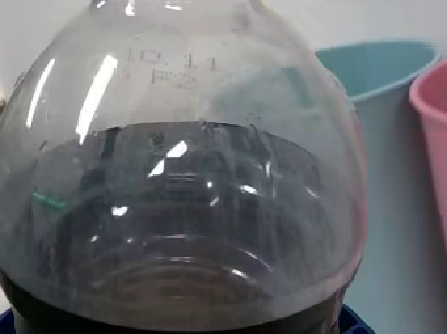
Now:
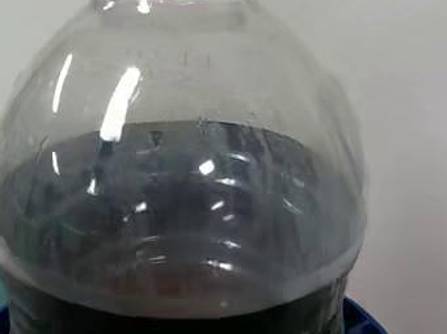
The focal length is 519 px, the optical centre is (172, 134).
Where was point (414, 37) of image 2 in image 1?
out of view
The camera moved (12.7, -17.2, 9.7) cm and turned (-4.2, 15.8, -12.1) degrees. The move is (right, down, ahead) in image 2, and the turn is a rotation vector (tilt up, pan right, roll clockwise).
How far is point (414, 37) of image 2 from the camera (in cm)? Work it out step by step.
Same point in image 1: out of view, so can't triangulate
Estimated depth ≈ 19.8 cm
